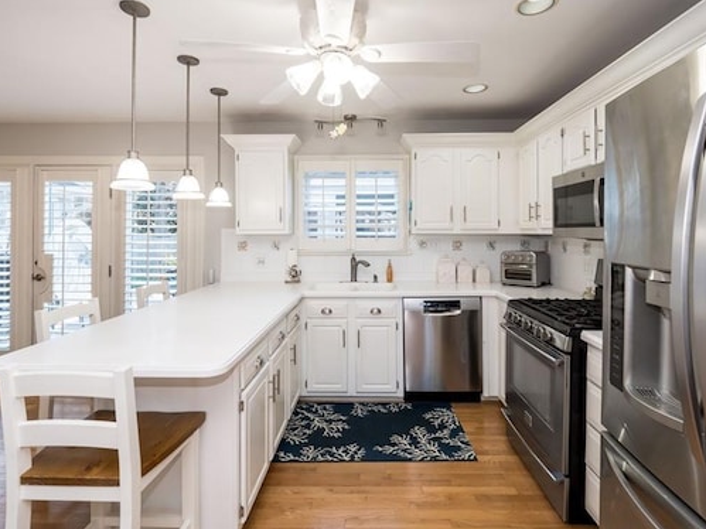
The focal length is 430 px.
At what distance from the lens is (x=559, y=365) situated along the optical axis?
198 cm

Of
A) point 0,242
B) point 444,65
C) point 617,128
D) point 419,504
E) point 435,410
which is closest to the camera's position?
point 617,128

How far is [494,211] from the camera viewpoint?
3706mm

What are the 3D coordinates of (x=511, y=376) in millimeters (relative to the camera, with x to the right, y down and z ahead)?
(991, 702, 2625)

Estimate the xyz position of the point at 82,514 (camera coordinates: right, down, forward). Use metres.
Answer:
(-1.31, 1.22, 2.13)

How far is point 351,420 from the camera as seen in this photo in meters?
3.10

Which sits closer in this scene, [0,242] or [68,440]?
[68,440]

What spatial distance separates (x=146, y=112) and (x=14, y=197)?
1682 millimetres

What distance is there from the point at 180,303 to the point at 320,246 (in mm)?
1586

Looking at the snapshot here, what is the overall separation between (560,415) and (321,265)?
2.62 meters

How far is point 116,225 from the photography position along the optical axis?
14.0 ft

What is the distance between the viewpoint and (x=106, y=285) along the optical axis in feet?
14.0

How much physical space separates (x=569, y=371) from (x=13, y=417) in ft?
6.92

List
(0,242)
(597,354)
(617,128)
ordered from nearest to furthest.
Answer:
(617,128)
(597,354)
(0,242)

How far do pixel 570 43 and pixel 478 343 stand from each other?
84.3 inches

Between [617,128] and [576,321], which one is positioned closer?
[617,128]

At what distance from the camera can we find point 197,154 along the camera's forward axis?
13.7 ft

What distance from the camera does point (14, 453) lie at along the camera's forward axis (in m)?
1.33

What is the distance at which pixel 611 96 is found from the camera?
2.25m

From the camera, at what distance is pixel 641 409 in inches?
45.2

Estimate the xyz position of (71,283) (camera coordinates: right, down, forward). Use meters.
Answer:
(-2.75, 0.19, 4.29)

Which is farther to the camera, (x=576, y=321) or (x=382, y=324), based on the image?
(x=382, y=324)

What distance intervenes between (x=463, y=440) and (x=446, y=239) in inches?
75.4
